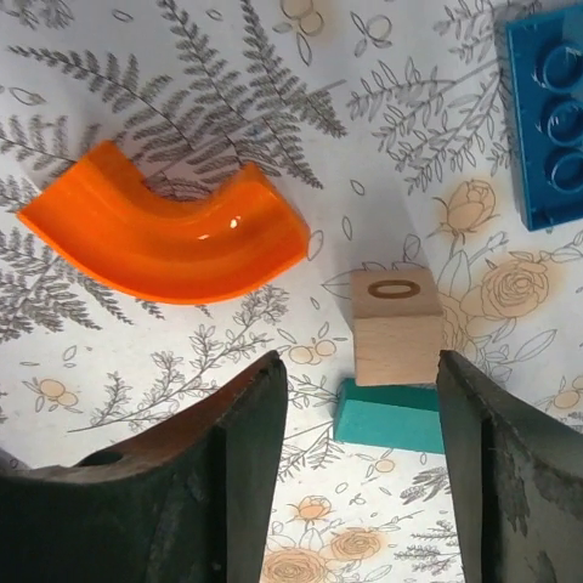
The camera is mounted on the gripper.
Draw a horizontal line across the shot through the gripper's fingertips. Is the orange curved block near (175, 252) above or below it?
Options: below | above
above
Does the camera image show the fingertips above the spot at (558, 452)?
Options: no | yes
yes
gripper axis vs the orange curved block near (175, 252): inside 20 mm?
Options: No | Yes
No
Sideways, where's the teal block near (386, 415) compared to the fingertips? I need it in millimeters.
right: 10 mm
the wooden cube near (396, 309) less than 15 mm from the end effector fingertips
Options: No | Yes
No
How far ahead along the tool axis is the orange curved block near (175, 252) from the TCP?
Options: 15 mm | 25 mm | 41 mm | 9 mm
41 mm
